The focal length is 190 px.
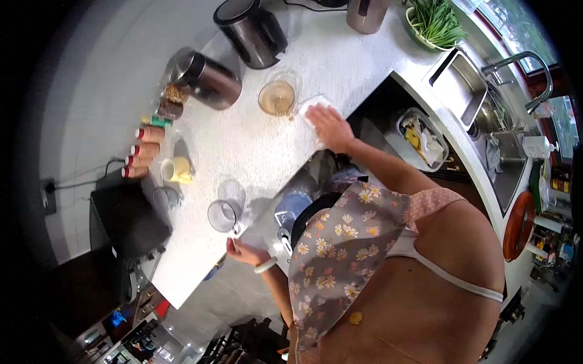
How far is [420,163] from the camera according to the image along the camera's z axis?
0.619m

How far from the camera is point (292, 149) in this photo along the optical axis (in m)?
0.566

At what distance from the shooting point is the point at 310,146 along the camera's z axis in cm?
55.7

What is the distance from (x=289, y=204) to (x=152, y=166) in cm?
77.8

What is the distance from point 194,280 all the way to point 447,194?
3.098ft

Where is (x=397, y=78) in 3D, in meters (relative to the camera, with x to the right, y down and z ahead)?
(0.333, -0.375, 0.497)

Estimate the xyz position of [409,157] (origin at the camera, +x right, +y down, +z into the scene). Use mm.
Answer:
(431, -119, 644)

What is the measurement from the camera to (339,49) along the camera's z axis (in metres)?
0.499

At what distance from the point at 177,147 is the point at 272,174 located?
420 mm

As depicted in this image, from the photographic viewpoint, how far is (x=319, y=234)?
27.8 centimetres

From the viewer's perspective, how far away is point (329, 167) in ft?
4.197

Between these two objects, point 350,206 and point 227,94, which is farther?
point 227,94

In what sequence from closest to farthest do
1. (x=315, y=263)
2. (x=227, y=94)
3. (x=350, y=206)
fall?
(x=350, y=206)
(x=315, y=263)
(x=227, y=94)

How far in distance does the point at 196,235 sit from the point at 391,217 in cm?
70.8

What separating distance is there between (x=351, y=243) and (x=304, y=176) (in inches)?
43.77

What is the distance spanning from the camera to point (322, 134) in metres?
0.523

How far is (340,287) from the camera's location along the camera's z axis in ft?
0.666

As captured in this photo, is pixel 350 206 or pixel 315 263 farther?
pixel 315 263

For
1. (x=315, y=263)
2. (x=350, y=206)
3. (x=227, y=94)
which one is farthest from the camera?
(x=227, y=94)

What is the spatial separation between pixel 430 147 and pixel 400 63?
1.160ft

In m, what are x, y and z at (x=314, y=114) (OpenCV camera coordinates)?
(0.041, -0.220, 0.533)

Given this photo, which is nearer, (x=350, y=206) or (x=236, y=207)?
(x=350, y=206)

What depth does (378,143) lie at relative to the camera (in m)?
1.240
